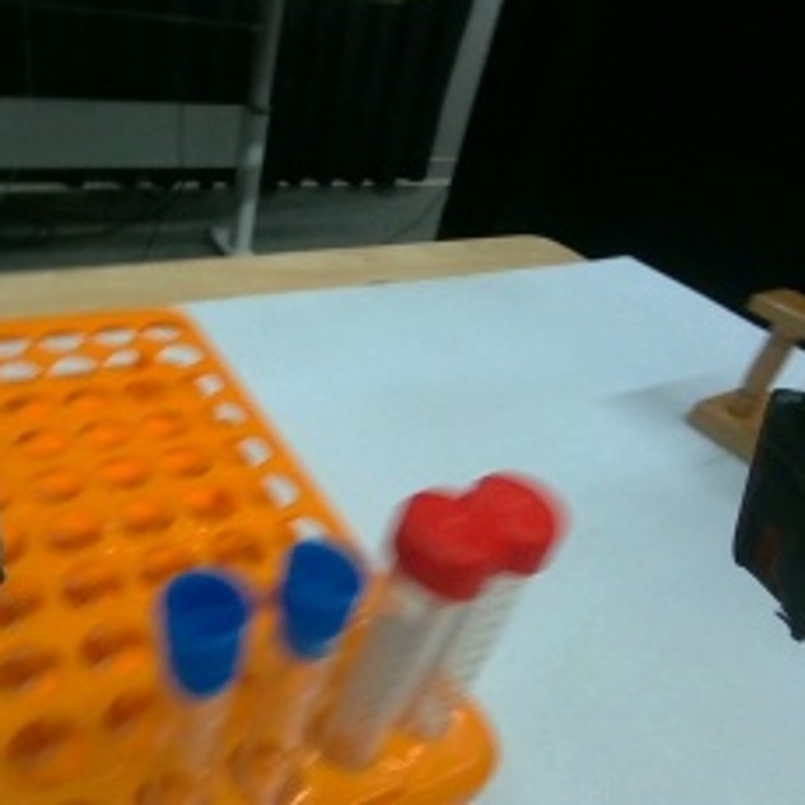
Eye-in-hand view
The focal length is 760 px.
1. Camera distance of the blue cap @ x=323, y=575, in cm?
14.0 centimeters
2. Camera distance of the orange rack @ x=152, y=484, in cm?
25.5 centimeters
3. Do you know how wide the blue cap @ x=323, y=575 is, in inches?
0.5 inches
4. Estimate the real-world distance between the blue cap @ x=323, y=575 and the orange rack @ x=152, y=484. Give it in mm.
126 millimeters
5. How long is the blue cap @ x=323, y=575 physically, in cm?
2.0 centimeters
